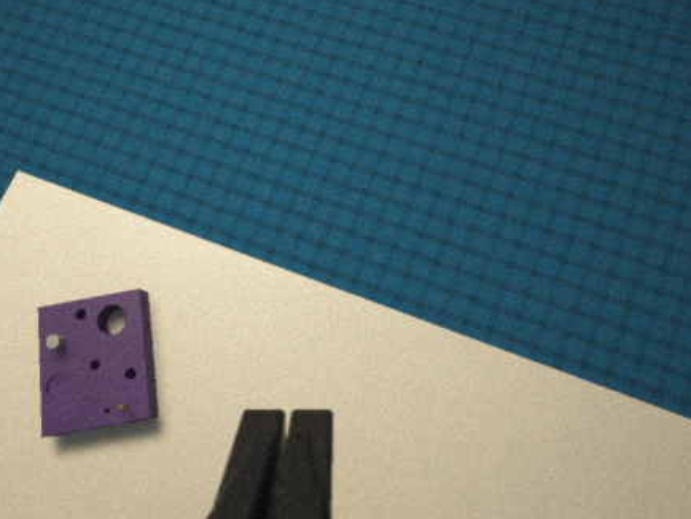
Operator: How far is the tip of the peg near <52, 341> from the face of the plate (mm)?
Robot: 12
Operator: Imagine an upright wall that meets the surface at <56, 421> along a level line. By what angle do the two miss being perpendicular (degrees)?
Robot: 0
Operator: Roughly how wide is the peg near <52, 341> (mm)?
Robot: 13
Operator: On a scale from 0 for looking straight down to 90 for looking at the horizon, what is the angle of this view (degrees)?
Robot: 17
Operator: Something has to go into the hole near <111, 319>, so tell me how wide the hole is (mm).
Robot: 30
